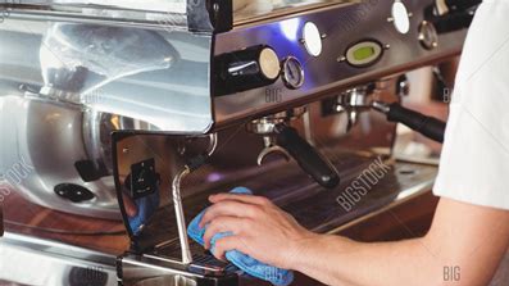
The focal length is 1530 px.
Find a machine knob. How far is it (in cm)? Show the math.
Location: (246, 69)
Edge pixels: (216, 80), (280, 60)
Size in the image = sqrt((280 - 216)^2 + (80 - 60)^2) = 67 px
Actual size: about 9.0 cm
Distance = focal length * actual size / size in the image = 1530 * 9.0 / 67 = 205.5 cm
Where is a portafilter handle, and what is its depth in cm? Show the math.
Location: (413, 119)
Edge pixels: (372, 103), (444, 134)
Size in the image = sqrt((444 - 372)^2 + (134 - 103)^2) = 78 px
Actual size: about 12.6 cm
Distance = focal length * actual size / size in the image = 1530 * 12.6 / 78 = 247.2 cm
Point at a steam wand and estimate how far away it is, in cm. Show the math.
Location: (178, 196)
Edge pixels: (182, 262), (210, 135)
Size in the image = sqrt((210 - 182)^2 + (262 - 135)^2) = 130 px
Actual size: about 18.9 cm
Distance = focal length * actual size / size in the image = 1530 * 18.9 / 130 = 222.4 cm
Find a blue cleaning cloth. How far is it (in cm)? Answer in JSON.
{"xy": [240, 257], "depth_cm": 212.0}
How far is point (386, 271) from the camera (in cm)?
193.0
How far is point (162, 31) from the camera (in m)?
2.07
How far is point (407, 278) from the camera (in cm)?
191.1
